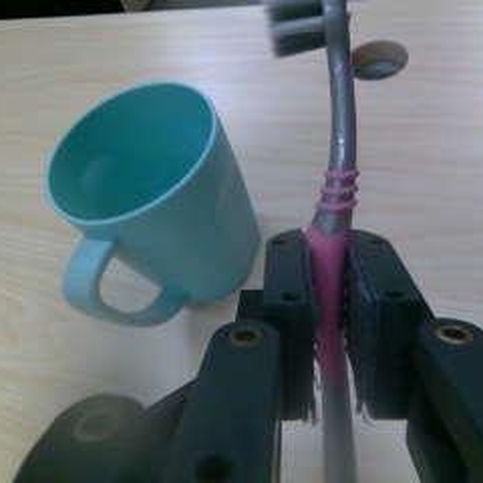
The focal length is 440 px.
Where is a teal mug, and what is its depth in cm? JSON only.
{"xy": [147, 188], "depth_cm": 26.3}
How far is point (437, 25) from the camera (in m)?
0.350
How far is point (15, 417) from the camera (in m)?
0.255
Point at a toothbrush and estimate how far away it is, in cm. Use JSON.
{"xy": [310, 23], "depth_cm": 9.4}
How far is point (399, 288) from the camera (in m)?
0.079
